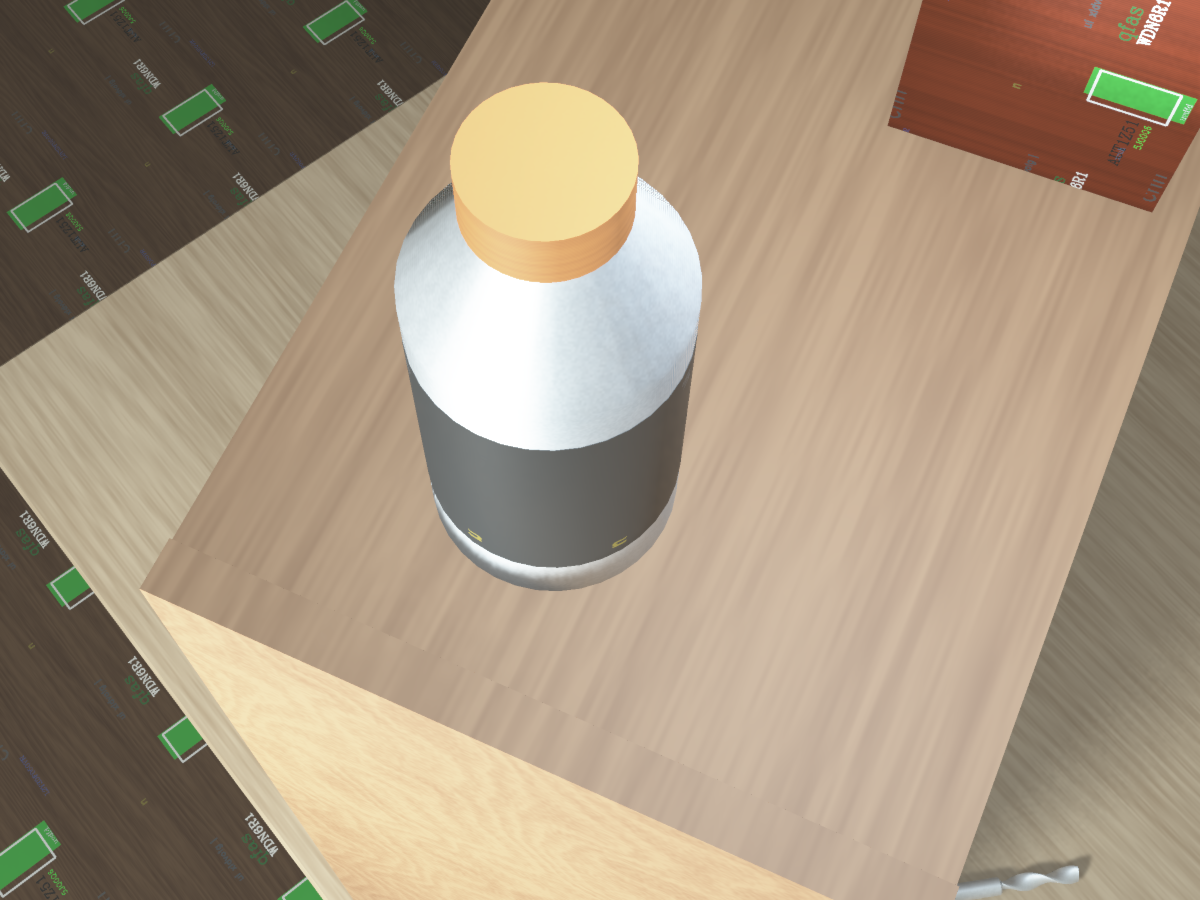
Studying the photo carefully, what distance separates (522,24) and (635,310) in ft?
0.568

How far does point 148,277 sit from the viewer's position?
108.6 cm

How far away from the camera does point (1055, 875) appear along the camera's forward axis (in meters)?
0.932

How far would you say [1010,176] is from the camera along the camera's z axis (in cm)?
42.5

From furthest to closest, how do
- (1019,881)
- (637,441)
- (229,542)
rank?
(1019,881)
(229,542)
(637,441)

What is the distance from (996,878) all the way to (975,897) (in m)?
0.016

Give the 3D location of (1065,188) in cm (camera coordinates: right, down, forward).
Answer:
(11.4, -6.4, 42.3)

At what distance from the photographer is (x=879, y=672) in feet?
1.222

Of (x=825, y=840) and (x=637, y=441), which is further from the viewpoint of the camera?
(x=825, y=840)

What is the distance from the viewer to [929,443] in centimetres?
39.5

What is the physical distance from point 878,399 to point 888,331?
1.8 cm

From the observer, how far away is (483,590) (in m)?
0.379

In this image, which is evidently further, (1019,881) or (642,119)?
(1019,881)

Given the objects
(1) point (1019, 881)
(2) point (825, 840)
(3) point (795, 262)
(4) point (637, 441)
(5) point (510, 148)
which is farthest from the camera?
(1) point (1019, 881)

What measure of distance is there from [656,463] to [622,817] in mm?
82

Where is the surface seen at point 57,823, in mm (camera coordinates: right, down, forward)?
(-589, 405, 1878)

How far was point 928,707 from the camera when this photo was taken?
14.55 inches

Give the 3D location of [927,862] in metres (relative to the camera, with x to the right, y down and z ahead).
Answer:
(0.067, 0.085, 0.356)

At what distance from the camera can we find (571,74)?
436mm

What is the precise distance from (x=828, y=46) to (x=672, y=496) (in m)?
0.136

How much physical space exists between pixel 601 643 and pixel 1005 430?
10.6 cm

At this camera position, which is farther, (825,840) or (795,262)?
(795,262)

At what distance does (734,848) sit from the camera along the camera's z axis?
14.02 inches
